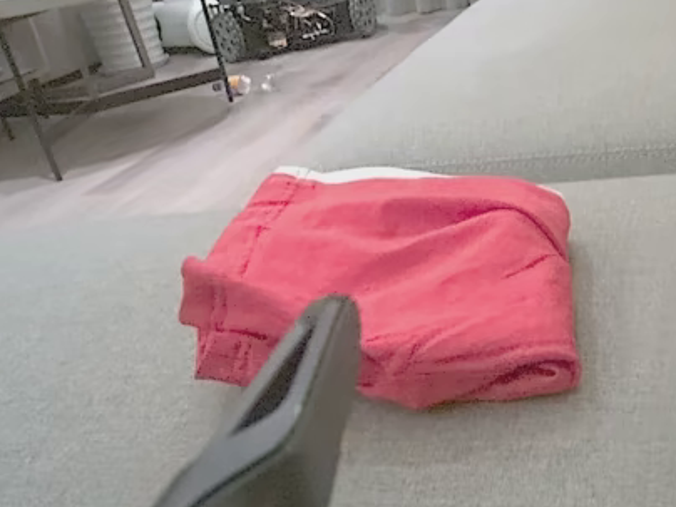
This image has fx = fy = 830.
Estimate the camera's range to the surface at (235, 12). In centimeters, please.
352.6
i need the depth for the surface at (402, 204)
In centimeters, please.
38.4
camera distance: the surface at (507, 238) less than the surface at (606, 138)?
Yes
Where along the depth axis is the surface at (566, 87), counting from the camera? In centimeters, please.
80.1
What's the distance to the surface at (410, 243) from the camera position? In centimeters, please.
36.5
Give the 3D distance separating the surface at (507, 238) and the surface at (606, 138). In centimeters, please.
40.7
